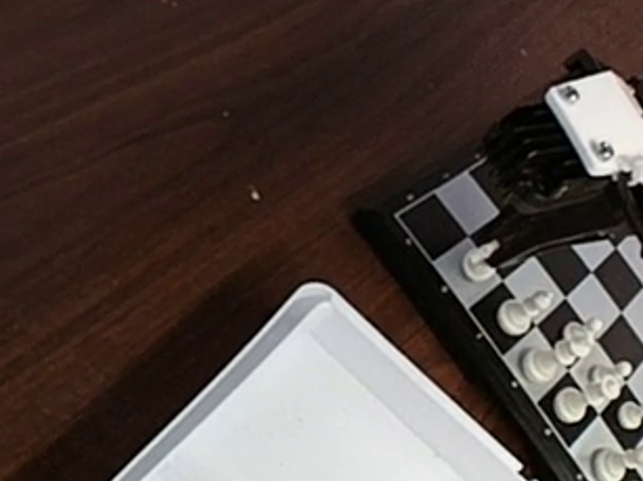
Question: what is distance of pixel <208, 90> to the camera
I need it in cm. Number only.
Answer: 39.5

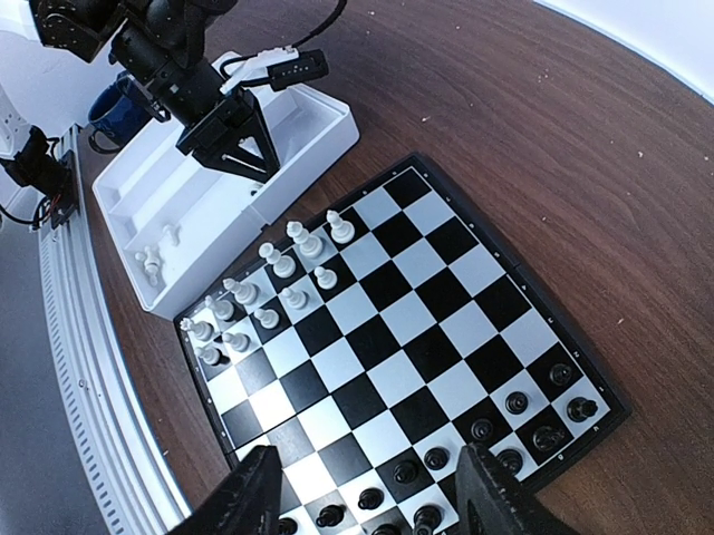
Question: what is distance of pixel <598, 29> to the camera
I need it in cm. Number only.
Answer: 36.6

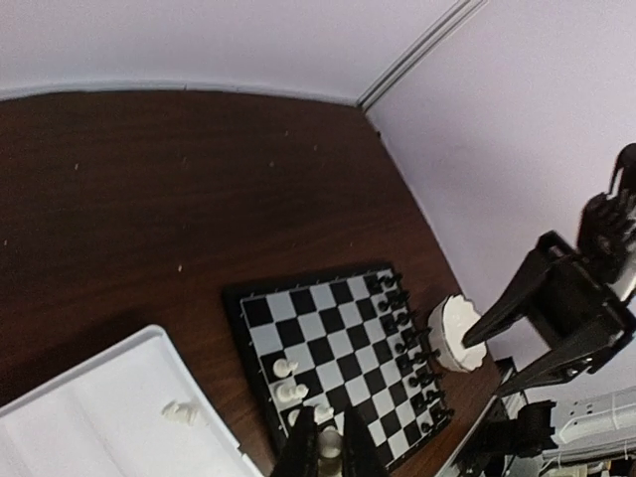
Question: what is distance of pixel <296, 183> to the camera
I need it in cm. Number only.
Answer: 50.7

